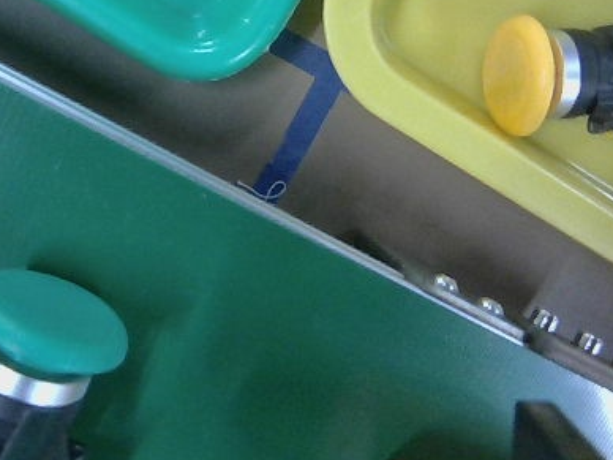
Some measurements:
If paper is unrolled rightward across the image from beyond both, which of the green button at (46, 323) or the yellow button at (520, 73) vanishes under it second?
Answer: The yellow button.
In top-left-origin pixel coordinates, would checking whether the y of the green button at (46, 323) is below the y of the yellow button at (520, 73) numerically return true?
Answer: No.
If a wiper moved leftward across the whole photo, which would it pass later, the yellow button at (520, 73) or the green button at (46, 323)?
Answer: The green button.
Plotting raw top-origin pixel (x, y) centers on a standard y-up chart, which point sits nearer the chart's top, the yellow button at (520, 73) or the green button at (46, 323)?
Answer: The green button.
